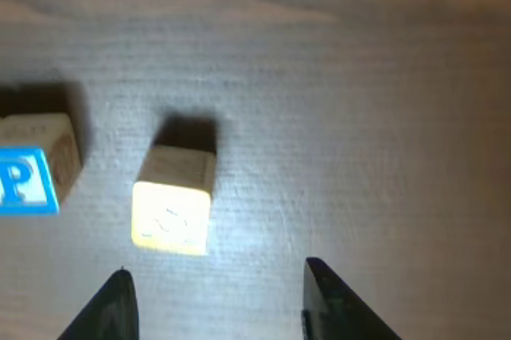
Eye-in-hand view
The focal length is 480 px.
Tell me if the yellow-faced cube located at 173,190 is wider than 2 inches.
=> No.
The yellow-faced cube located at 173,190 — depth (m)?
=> 0.179 meters.
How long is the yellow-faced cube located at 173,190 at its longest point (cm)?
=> 4.2 centimeters.
